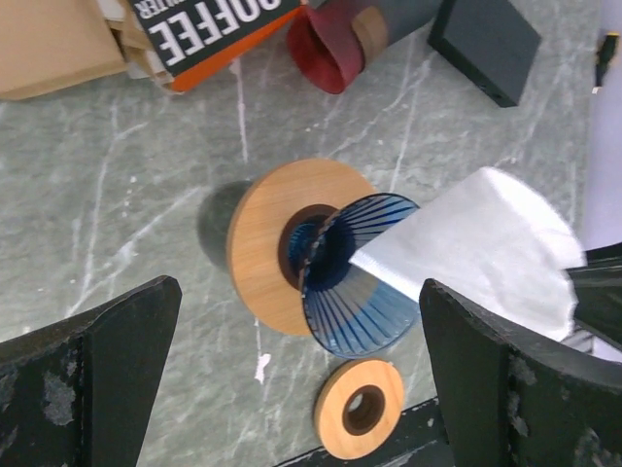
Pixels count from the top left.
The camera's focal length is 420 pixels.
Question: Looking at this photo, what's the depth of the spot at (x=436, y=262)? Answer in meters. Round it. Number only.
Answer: 0.18

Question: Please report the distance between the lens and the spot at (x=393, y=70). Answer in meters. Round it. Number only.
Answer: 0.47

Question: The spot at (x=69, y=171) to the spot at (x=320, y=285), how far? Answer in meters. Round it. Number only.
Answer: 0.22

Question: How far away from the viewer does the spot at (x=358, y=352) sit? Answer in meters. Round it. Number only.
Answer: 0.24

